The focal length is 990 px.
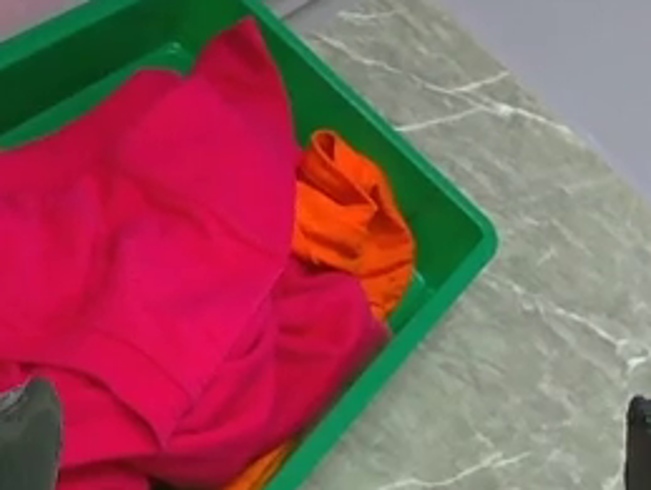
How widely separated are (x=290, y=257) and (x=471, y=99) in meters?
0.274

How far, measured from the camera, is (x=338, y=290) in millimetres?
515

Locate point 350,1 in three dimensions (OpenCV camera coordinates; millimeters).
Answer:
(20, -180, 740)

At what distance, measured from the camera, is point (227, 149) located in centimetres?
51.0

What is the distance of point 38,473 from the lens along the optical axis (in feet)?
0.463

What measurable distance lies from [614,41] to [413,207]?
0.833ft

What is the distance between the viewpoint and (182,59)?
2.007ft

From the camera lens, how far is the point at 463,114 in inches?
28.51

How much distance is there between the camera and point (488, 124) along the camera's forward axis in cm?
73.1

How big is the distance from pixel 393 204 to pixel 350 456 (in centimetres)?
15.4

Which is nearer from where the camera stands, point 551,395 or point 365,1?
point 551,395

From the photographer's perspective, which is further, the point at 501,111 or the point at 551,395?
the point at 501,111

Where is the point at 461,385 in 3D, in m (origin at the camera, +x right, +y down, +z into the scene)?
(0.081, 0.084, 0.580)

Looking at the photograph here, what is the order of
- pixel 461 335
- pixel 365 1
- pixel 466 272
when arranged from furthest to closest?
pixel 365 1 → pixel 461 335 → pixel 466 272

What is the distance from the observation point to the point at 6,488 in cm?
12.8

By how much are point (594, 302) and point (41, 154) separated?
15.15 inches

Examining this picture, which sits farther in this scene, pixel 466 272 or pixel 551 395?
pixel 551 395

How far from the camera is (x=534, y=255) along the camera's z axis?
0.675m

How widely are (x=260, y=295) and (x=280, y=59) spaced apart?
18.8cm

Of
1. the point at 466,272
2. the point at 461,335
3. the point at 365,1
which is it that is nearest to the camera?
the point at 466,272

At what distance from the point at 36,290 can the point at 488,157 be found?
0.399m

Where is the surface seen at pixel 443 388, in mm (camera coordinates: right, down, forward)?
(70, 84, 573)

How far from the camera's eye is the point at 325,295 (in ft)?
1.676
